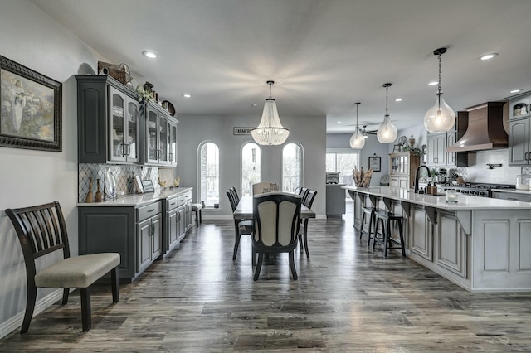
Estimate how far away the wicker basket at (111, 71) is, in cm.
327.1
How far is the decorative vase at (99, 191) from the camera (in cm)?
312.3
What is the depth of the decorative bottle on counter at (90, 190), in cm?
303.7
